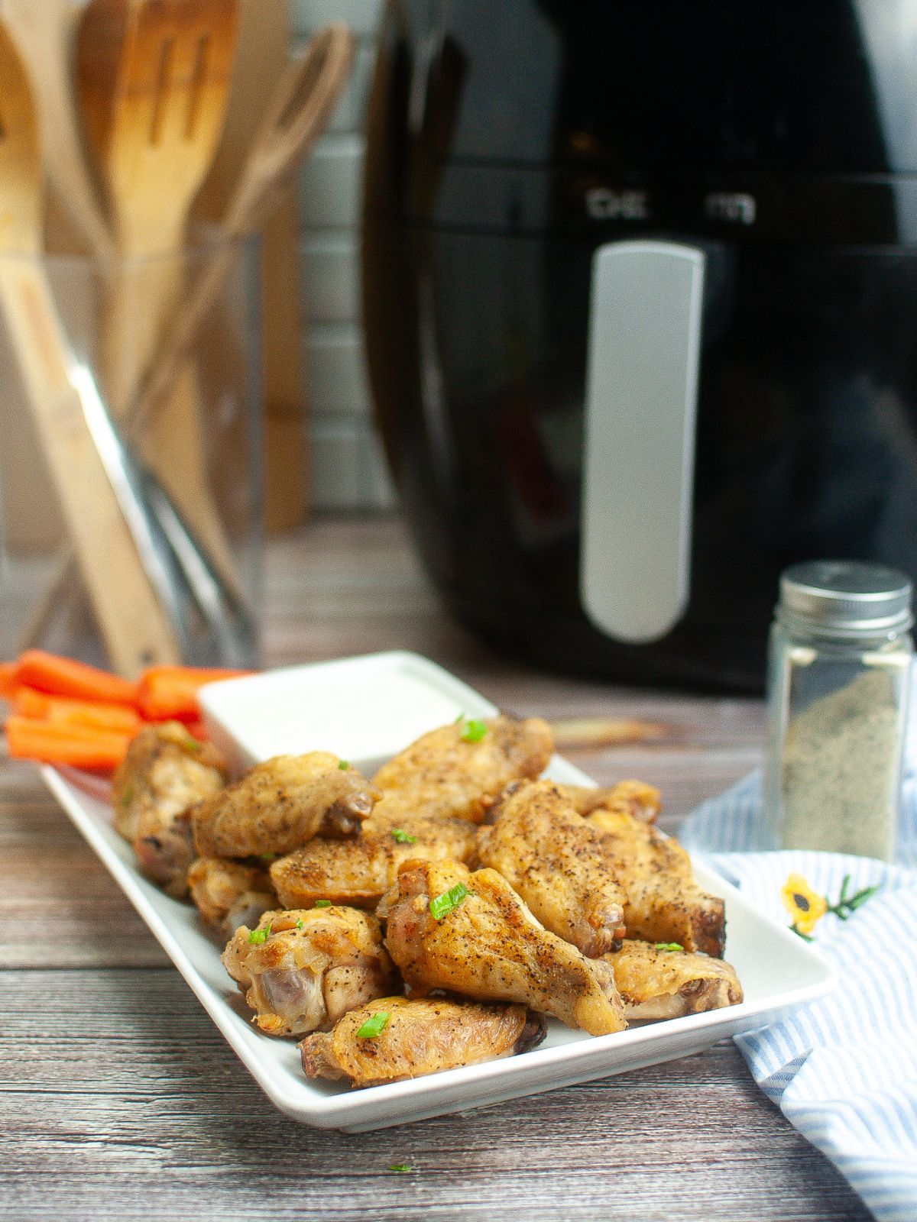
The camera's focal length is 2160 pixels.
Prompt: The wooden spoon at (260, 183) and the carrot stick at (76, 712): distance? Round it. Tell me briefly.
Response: Somewhere around 27cm.

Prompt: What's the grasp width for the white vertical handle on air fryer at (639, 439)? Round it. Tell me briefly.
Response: Probably around 5cm.

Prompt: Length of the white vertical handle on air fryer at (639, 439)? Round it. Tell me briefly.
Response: Probably 17cm.

